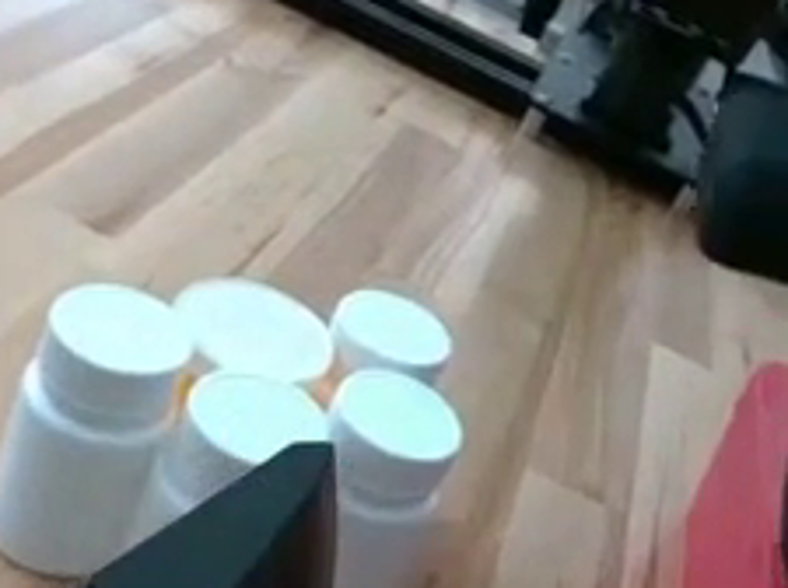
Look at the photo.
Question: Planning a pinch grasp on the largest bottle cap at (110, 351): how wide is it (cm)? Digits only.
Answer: 3.2

